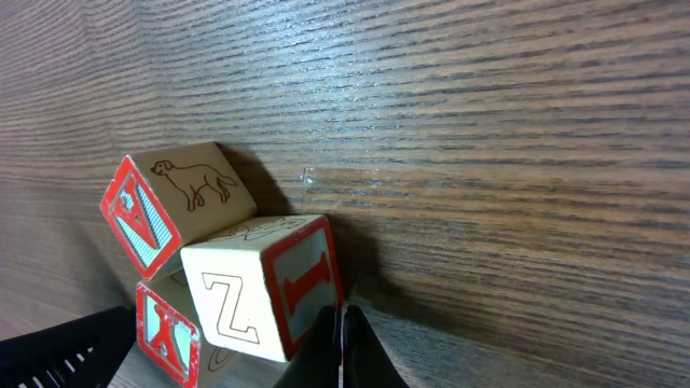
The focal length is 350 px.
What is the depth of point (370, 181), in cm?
9.4
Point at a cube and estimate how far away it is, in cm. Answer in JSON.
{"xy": [262, 269], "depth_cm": 7.8}
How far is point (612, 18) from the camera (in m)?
0.062
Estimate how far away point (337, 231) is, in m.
0.103
